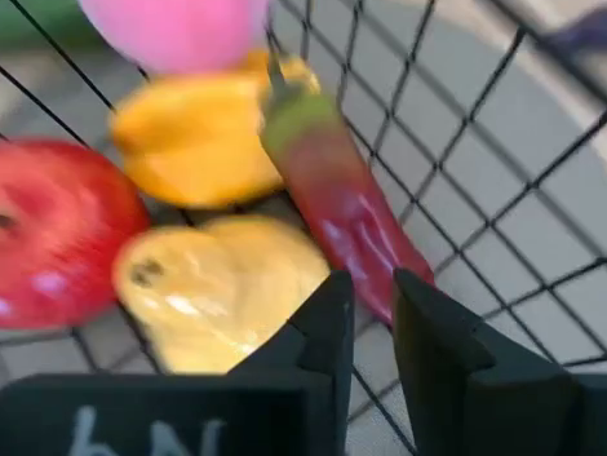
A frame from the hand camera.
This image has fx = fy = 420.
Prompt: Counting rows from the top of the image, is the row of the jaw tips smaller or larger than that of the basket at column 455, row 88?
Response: Larger

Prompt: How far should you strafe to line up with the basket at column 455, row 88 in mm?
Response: Right by 64 millimeters

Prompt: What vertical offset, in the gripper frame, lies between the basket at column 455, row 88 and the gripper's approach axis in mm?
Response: Up by 43 millimeters

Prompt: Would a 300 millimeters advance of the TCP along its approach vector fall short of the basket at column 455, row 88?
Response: No

